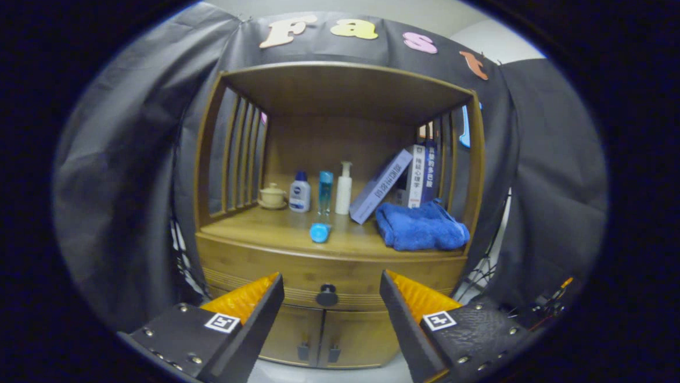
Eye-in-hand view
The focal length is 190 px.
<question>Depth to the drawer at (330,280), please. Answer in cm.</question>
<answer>27.9 centimetres</answer>
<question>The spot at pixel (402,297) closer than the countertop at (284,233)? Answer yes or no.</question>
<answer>Yes</answer>
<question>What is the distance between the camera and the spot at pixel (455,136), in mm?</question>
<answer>379 millimetres</answer>
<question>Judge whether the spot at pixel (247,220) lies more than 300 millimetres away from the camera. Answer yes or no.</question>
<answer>Yes</answer>
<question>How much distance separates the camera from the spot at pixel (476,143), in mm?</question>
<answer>291 millimetres</answer>
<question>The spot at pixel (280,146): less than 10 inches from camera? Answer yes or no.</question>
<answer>No</answer>
